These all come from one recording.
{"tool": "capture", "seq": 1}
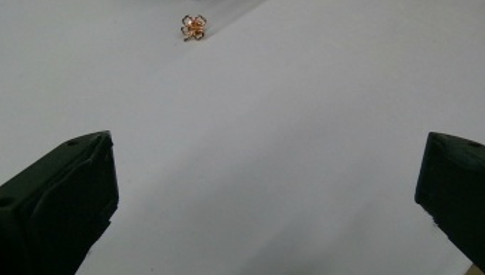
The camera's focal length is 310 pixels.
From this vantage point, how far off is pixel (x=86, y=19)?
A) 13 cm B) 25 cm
B) 25 cm
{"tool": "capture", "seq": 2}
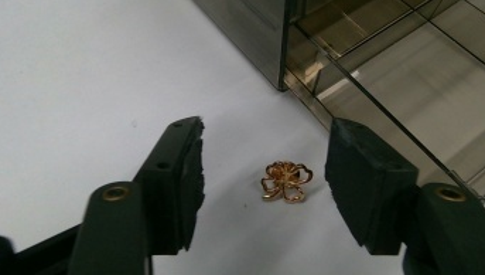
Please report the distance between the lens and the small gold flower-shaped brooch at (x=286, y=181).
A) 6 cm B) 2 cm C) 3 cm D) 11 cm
D) 11 cm
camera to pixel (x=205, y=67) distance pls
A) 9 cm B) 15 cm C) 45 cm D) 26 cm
B) 15 cm
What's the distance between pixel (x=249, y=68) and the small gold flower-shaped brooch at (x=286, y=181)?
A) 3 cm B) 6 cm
B) 6 cm
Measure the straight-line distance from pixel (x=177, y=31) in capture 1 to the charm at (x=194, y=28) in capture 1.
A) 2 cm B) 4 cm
A) 2 cm
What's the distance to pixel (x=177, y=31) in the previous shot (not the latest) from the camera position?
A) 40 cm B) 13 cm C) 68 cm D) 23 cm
D) 23 cm
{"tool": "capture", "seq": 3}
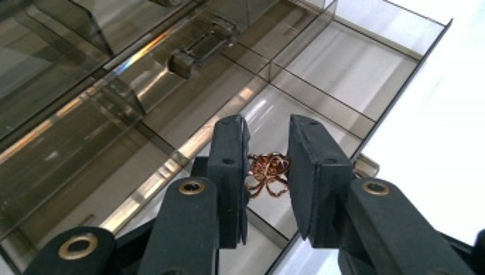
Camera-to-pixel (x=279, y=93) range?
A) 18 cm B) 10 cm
A) 18 cm
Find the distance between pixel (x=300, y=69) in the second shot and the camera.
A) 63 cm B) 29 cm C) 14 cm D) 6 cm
C) 14 cm
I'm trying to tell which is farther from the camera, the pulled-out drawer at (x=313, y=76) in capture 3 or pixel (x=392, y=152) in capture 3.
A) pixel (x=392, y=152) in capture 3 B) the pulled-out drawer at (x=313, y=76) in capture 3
B) the pulled-out drawer at (x=313, y=76) in capture 3
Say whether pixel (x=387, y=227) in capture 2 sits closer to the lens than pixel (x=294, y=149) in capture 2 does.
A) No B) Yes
B) Yes
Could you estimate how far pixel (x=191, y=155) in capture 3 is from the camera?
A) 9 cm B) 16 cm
B) 16 cm
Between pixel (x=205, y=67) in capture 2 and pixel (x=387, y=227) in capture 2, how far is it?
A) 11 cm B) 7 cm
A) 11 cm
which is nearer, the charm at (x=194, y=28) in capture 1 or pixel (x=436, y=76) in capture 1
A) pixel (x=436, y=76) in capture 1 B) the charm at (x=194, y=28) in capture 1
A) pixel (x=436, y=76) in capture 1
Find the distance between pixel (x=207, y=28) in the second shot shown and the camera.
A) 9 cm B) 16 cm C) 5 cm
B) 16 cm
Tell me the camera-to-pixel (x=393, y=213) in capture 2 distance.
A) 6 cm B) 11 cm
A) 6 cm
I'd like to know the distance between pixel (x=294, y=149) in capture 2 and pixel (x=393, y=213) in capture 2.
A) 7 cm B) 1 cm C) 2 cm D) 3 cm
A) 7 cm
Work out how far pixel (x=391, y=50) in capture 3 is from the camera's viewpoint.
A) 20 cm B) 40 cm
A) 20 cm
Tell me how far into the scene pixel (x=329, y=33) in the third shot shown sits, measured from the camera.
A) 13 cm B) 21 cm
B) 21 cm
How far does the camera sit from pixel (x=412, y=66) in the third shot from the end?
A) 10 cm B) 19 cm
B) 19 cm
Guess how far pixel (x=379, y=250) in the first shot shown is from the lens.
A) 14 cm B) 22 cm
A) 14 cm
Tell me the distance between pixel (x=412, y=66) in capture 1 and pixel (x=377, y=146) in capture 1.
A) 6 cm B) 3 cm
A) 6 cm
